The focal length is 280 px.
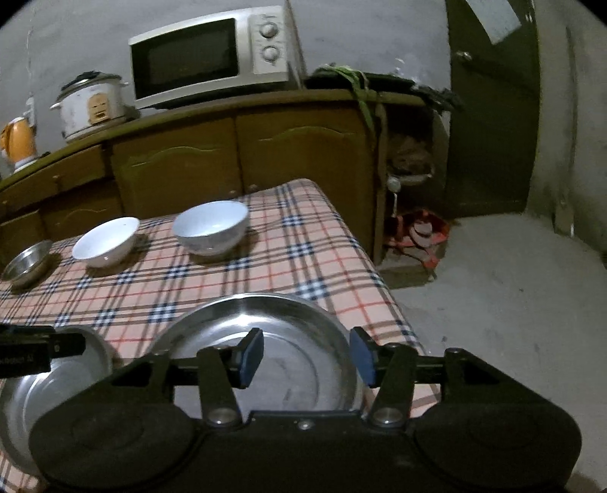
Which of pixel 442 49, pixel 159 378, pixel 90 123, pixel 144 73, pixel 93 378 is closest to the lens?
pixel 159 378

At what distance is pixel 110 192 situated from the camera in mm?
693

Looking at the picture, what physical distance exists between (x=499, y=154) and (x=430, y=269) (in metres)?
1.025

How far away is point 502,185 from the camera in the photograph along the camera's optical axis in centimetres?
144.6

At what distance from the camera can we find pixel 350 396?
21.1cm

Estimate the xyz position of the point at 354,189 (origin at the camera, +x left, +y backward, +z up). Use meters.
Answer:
(-0.144, -0.788, 0.218)

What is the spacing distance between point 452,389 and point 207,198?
780mm

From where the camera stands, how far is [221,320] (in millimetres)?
306

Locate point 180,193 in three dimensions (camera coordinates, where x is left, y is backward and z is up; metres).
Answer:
(0.351, -0.724, 0.202)

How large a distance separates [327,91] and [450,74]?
918 mm

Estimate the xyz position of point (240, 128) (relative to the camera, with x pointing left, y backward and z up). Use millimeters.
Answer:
(165, -658, 354)

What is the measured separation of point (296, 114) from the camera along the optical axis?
0.655 metres

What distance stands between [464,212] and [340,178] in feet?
3.744

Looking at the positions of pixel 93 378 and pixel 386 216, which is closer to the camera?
pixel 93 378

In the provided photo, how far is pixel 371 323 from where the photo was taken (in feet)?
0.973

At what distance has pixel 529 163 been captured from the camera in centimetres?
138.7

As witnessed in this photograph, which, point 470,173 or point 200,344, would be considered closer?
point 200,344

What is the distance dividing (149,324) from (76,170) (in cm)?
66.4

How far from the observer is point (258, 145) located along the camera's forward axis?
27.09 inches

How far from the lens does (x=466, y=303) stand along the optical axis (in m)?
0.948

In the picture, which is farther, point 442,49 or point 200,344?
point 442,49

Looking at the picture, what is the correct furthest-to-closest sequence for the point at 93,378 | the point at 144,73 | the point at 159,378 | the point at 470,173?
the point at 470,173
the point at 144,73
the point at 93,378
the point at 159,378

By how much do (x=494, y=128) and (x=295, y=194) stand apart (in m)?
1.421
